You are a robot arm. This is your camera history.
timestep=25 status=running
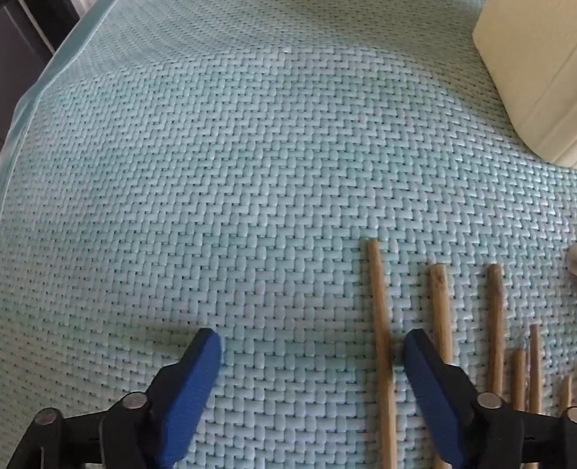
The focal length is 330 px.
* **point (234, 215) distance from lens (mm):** 128
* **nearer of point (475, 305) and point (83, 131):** point (475, 305)
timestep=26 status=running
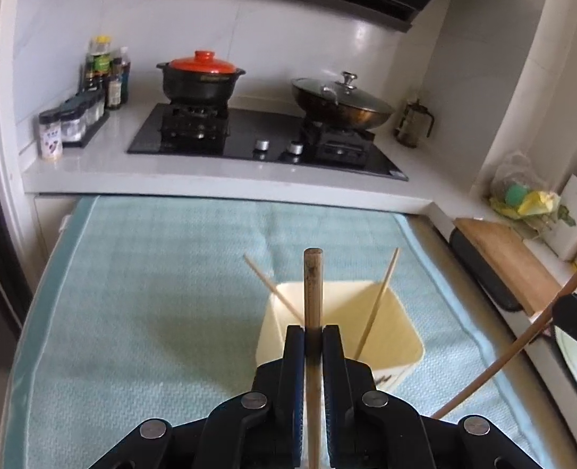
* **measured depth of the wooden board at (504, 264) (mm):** 608
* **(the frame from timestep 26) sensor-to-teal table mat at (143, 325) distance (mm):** 424
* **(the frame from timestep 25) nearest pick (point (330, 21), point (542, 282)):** point (542, 282)
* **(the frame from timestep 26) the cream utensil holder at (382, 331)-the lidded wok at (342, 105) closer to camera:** cream utensil holder
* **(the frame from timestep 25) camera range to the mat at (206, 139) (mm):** 142
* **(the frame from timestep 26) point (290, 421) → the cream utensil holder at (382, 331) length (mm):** 341
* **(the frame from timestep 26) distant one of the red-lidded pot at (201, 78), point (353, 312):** red-lidded pot at (201, 78)
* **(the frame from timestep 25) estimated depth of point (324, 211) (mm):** 126
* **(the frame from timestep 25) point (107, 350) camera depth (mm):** 112
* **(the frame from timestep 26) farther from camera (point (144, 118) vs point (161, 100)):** point (161, 100)
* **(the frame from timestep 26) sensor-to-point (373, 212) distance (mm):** 799
